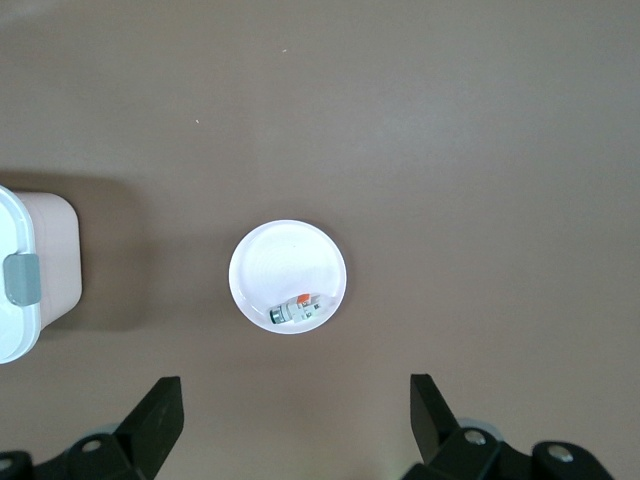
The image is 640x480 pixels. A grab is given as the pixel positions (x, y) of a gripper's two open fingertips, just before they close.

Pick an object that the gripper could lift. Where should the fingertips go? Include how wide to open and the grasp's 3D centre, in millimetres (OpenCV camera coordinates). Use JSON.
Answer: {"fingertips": [[290, 335], [306, 287]], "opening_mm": 85, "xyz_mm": [-39, 113, 625]}

